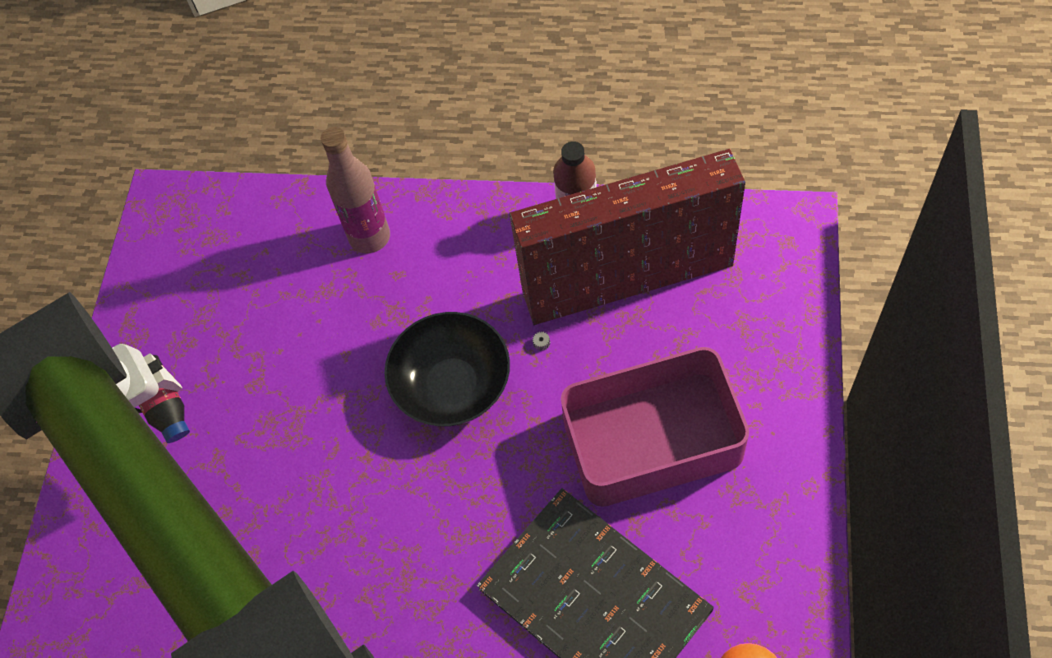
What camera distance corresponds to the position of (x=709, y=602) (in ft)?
4.59

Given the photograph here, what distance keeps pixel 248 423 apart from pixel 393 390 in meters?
0.20

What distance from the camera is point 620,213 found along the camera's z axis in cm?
142.0

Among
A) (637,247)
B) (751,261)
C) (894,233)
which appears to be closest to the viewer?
(637,247)

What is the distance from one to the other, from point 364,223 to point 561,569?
20.96 inches

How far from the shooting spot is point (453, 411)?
153.2 centimetres

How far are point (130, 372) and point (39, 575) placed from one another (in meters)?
0.38

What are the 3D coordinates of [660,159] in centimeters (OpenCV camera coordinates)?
(29.0, -36.4, 256.1)

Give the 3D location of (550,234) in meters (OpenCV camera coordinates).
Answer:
(0.029, -0.112, 1.414)

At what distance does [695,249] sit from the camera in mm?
1534

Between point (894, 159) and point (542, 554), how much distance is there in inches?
57.96

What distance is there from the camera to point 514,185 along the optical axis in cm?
169.3

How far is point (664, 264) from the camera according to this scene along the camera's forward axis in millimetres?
1544

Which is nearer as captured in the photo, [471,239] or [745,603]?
[745,603]

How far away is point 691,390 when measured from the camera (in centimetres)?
152.2

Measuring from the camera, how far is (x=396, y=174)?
2598 millimetres

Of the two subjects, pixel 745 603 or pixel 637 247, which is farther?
pixel 637 247
